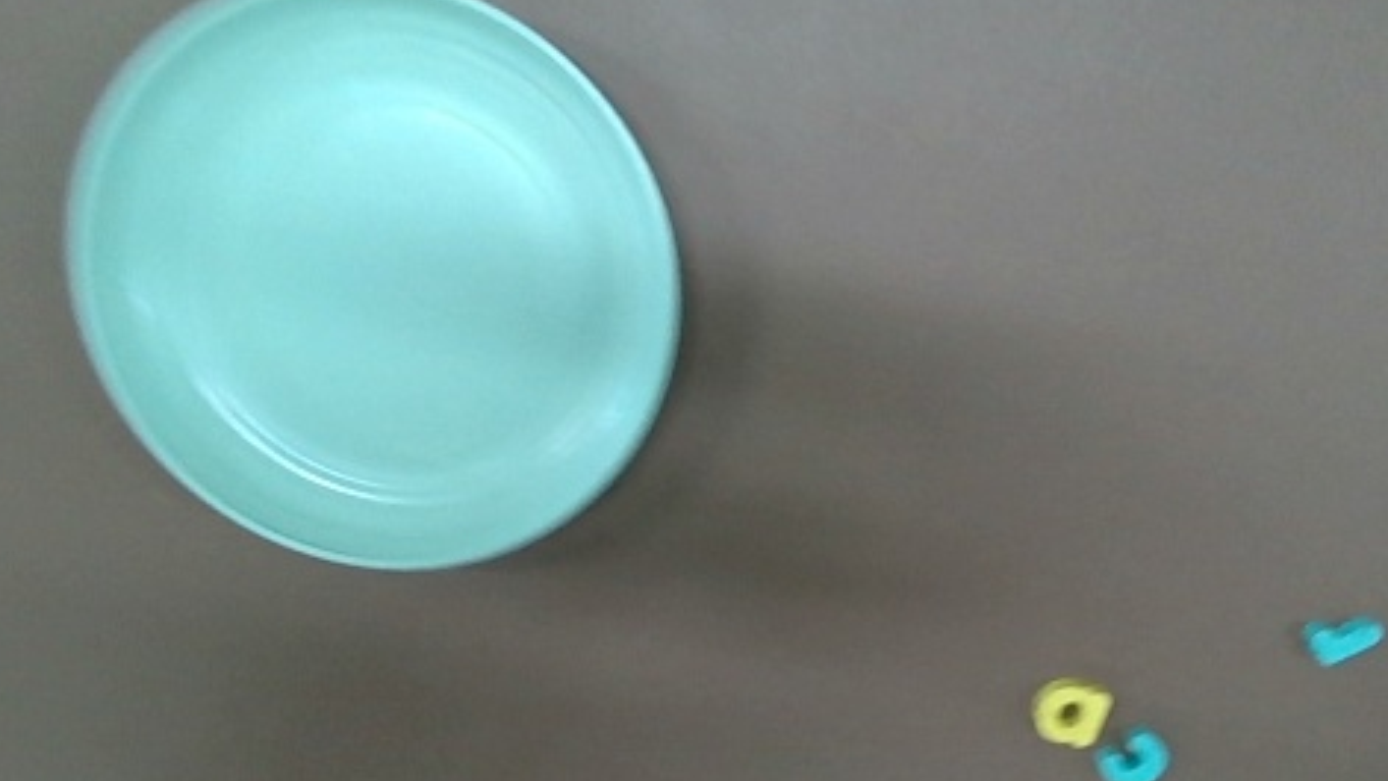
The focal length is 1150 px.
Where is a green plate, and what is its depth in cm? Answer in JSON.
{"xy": [372, 249], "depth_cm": 39.2}
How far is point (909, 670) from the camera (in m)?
0.45
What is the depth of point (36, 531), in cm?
42.4
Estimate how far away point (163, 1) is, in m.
0.38
